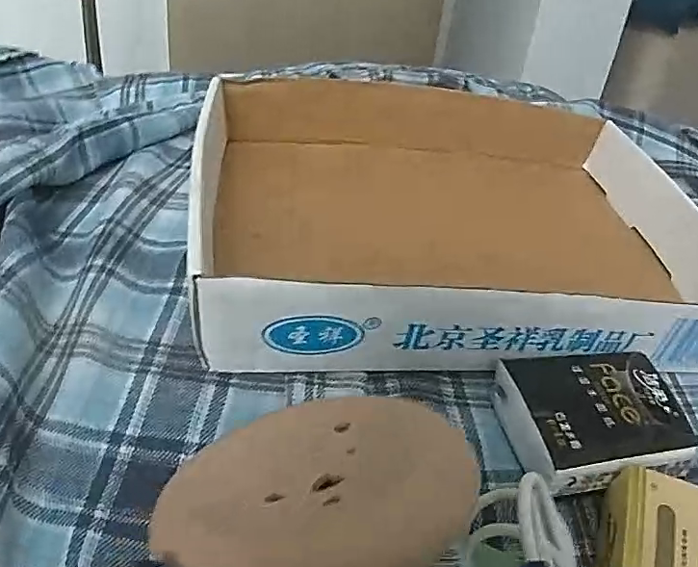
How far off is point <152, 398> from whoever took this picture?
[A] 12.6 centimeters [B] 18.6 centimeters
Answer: B
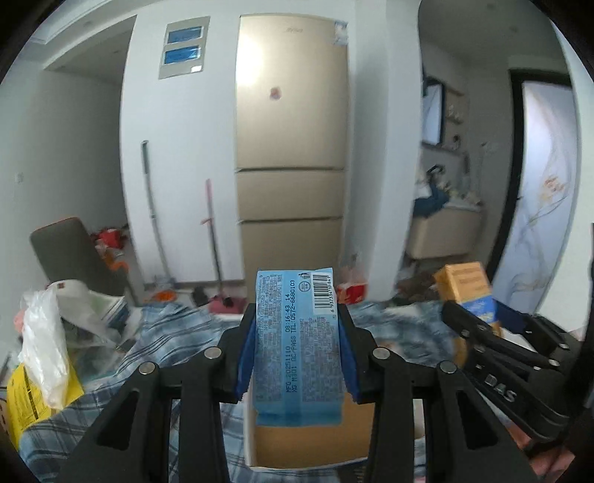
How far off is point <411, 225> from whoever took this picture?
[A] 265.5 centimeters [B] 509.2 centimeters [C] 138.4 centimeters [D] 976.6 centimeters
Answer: C
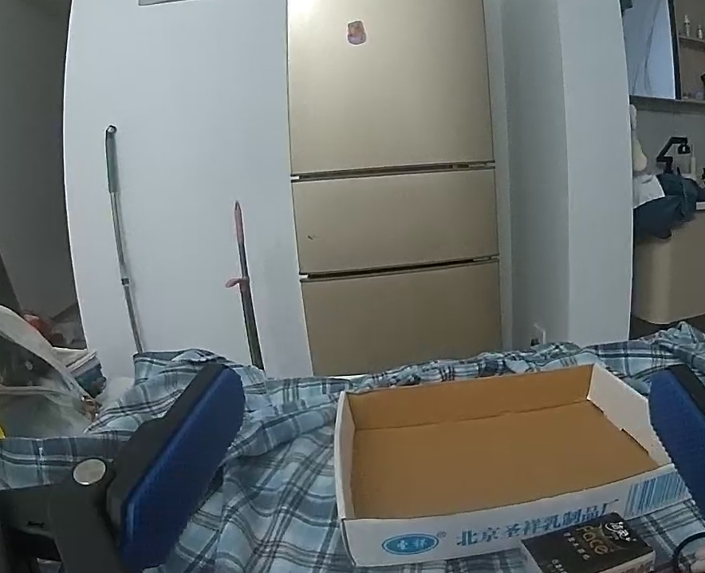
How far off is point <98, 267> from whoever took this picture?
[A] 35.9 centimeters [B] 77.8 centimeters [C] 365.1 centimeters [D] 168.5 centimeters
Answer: D
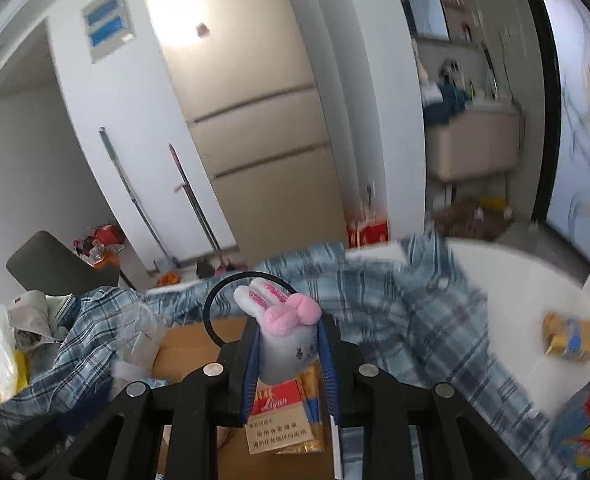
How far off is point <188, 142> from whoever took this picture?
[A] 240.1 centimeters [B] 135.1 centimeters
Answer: B
